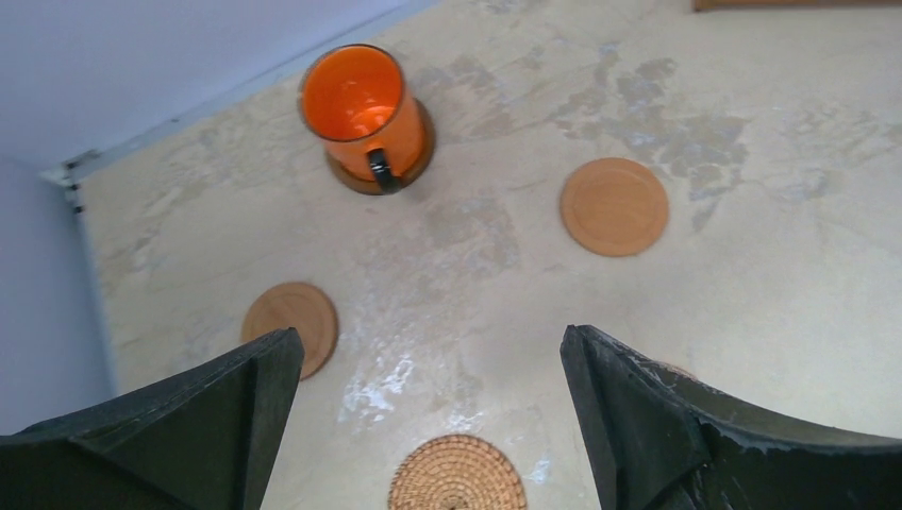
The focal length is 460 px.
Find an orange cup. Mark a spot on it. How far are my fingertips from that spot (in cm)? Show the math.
Where the fingertips would meet: at (433, 336), depth ≈ 14.8 cm
Orange cup: at (358, 105), depth ≈ 42.2 cm
Ahead = object depth - fingertip depth = 42.2 - 14.8 = 27.4 cm
Right of the fingertips ≈ -8.4 cm
Down from the fingertips ≈ -16.7 cm
Distance = sqrt(ahead^2 + right^2 + down^2) = sqrt(27.4^2 + (-8.4)^2 + (-16.7)^2) = 33.2 cm
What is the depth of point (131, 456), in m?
0.070
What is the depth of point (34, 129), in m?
0.460
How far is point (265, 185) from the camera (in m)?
0.455
